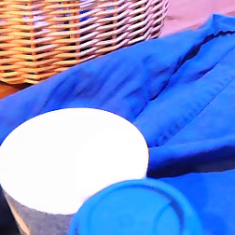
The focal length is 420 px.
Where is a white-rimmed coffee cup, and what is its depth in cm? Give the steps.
Location: (71, 157)
Edges: (15, 219), (116, 114)
Apparent size = √((116 - 15)² + (219 - 114)²) = 146 px
Actual size ≈ 8.6 cm
Distance from the camera = focal length · actual size / apparent size = 420 · 8.6 / 146 = 24.7 cm
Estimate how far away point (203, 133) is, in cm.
32.4
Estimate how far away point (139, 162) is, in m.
0.226
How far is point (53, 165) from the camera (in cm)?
23.3
